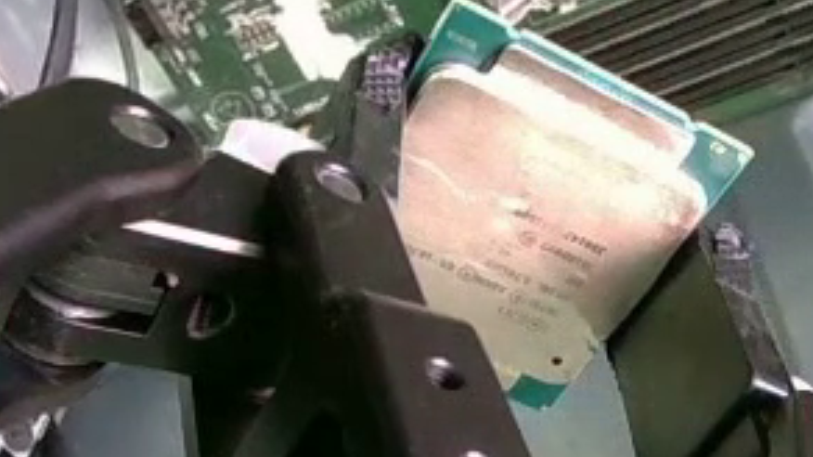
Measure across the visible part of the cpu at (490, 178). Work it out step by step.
Physical size: about 4.2 cm
Endpoints: (404, 121), (650, 285)
Size in the image = sqrt((650 - 404)^2 + (285 - 121)^2) = 296 px
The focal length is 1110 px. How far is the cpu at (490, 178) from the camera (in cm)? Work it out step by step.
Depth = focal length * physical size / size in the image = 1110 * 4.2 / 296 = 15.8 cm
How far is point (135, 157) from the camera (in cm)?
10.4
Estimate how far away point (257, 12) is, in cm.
30.1
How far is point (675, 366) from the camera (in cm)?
14.5
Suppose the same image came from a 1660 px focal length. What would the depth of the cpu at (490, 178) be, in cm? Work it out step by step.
Depth = focal length * physical size / size in the image = 1660 * 4.2 / 296 = 23.6 cm
